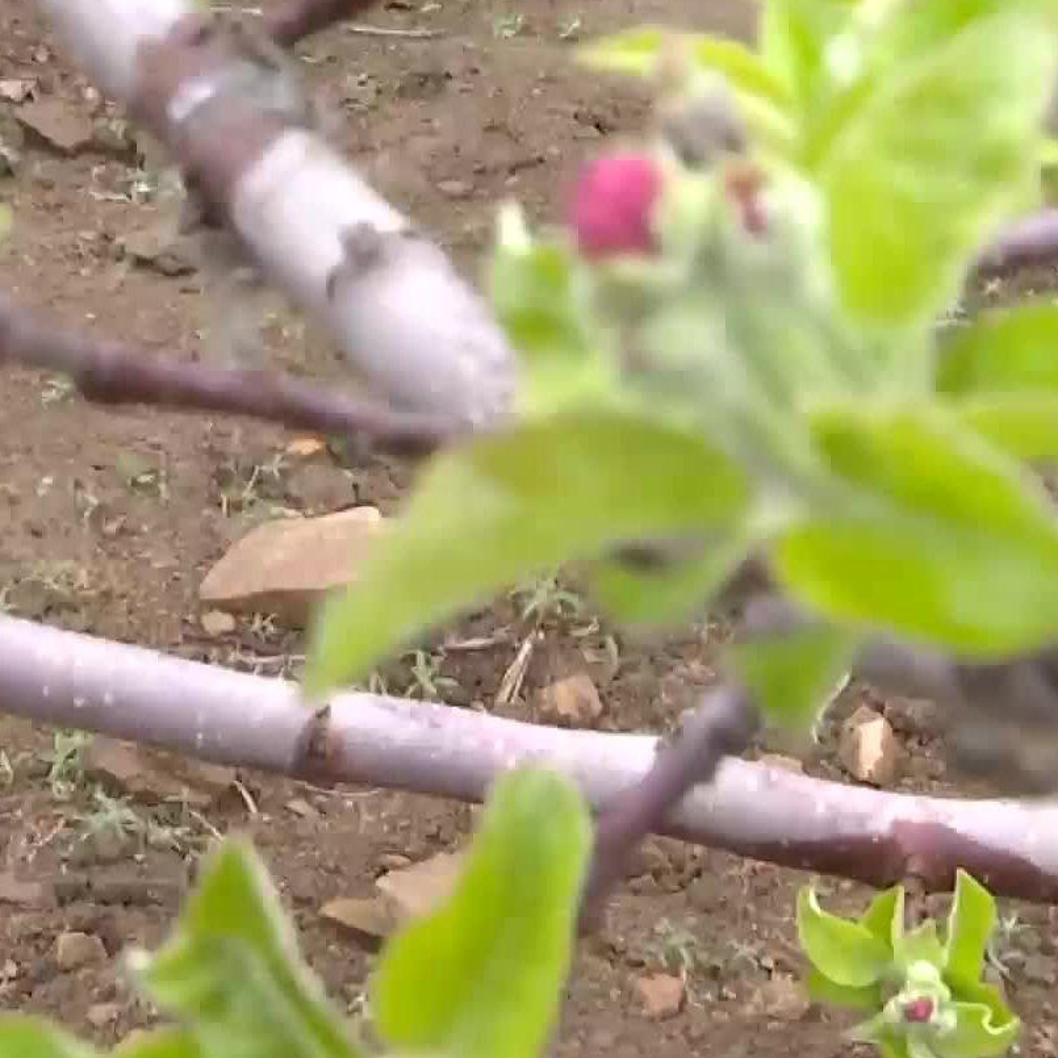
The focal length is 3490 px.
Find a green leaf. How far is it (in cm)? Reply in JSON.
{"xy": [519, 523], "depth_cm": 30.8}
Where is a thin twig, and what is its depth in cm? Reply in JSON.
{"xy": [155, 373], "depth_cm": 42.8}
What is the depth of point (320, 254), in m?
0.44
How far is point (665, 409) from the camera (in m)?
0.31
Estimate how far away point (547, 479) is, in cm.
30.7
